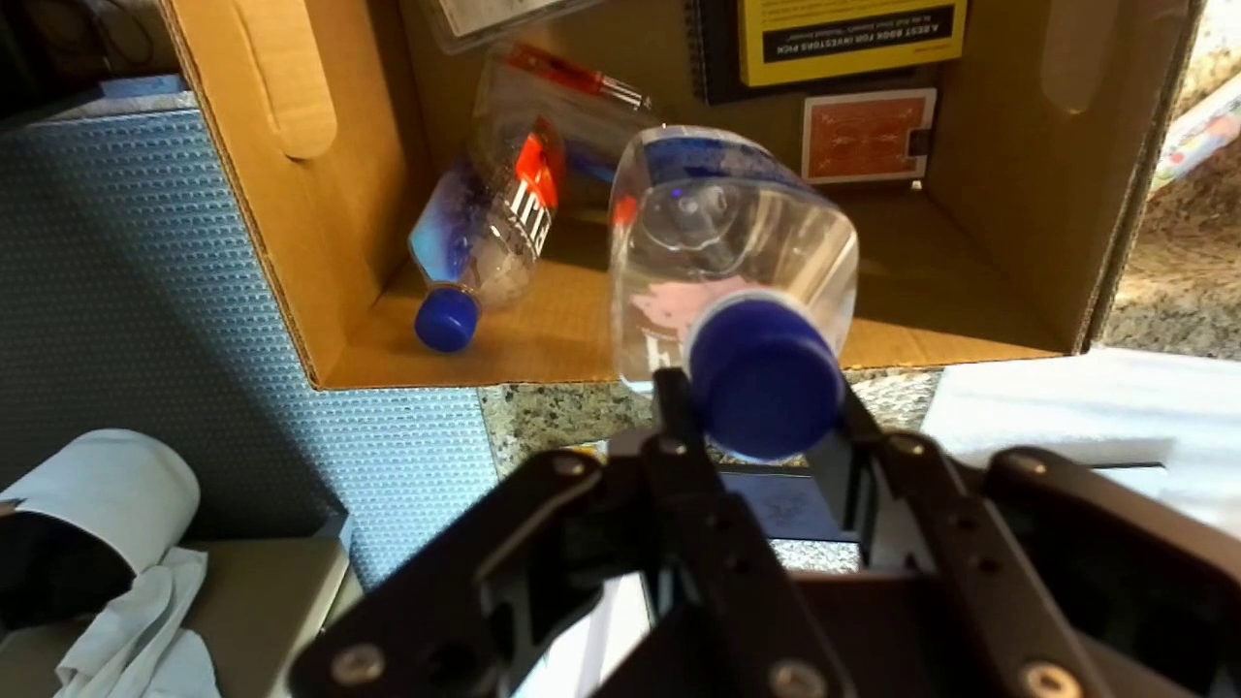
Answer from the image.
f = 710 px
<question>Project the centers of the blue cap at 446,321 and the bottle at 734,243 onto the image's horizontal axis. Which end of the resulting interval, left or right, comes from the blue cap at 446,321?</question>
<answer>Left.</answer>
<question>For someone opposite the camera, to bring the bottle at 734,243 closer to the blue cap at 446,321, should I say move it to your left or right?</question>
<answer>Right.</answer>
<question>Reading the image line by line, starting at the top like a page of text, which of the yellow book at 811,40 or the bottle at 734,243 comes earlier?</question>
<answer>The yellow book.</answer>
<question>Using a heat-style depth colormap where near is light and far is dark, would the blue cap at 446,321 or the bottle at 734,243 be the lighter patch? Answer the bottle at 734,243 or the blue cap at 446,321.</question>
<answer>The bottle.</answer>
<question>Does dragging the brown carton at 334,206 rightward take it away from the middle of the image?</question>
<answer>No.</answer>
